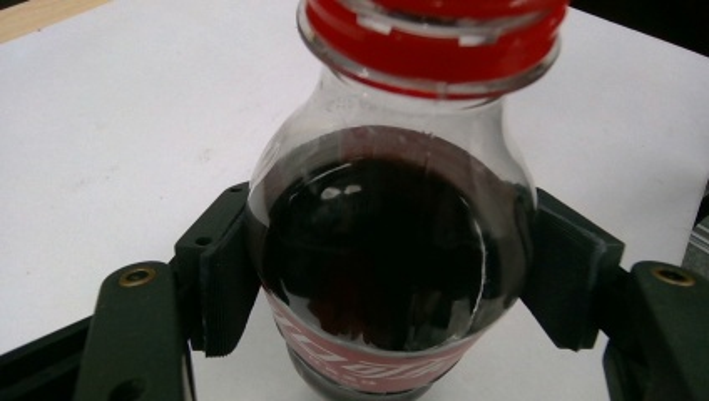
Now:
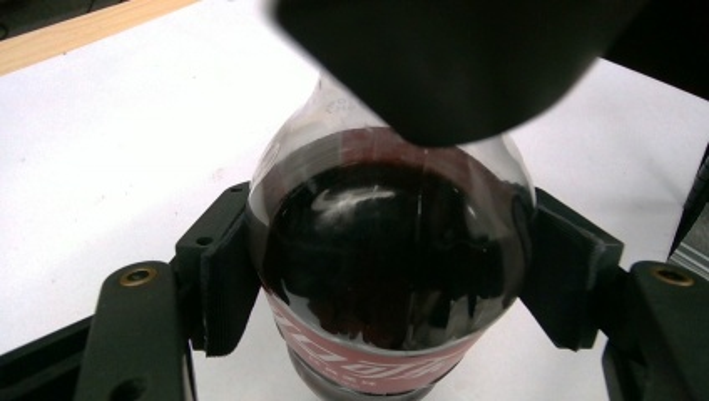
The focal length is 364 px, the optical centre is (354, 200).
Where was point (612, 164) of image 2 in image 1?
[628, 137]
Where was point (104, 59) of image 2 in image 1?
[82, 35]
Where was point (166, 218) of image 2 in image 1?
[150, 203]
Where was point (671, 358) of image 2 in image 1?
on the gripper
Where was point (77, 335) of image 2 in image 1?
on the gripper
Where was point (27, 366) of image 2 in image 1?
on the gripper
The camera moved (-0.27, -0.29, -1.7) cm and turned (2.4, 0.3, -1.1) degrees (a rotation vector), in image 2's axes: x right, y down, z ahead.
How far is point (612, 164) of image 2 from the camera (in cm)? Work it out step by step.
Match in image 1: (628, 137)
Lens distortion: small
With the camera's turn undone = (628, 137) rotated by (-2.4, -0.3, 1.1) degrees = (624, 158)
Parallax in x = 624 − 612 = 12 px
Pixels from centre = 624 − 354 = 270 px
Depth = (focal length × move right − pixels from centre × move ahead) ÷ parallax = (364 × (-0.27) − 270 × (-1.7)) ÷ 12 = (-98.28 − (-459)) ÷ 12 = 360.72 ÷ 12 = 30.1 cm
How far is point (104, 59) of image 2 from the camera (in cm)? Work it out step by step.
Match in image 1: (82, 35)
Lens distortion: small
With the camera's turn undone = (82, 35) rotated by (-2.4, -0.3, 1.1) degrees = (87, 47)
Parallax in x = 87 − 104 = -17 px
Pixels from centre = 87 − 354 = -267 px
Depth = (focal length × move right − pixels from centre × move ahead) ÷ parallax = (364 × (-0.27) − (-267) × (-1.7)) ÷ (-17) = (-98.28 − 453.9) ÷ (-17) = -552.18 ÷ (-17) = 32.5 cm
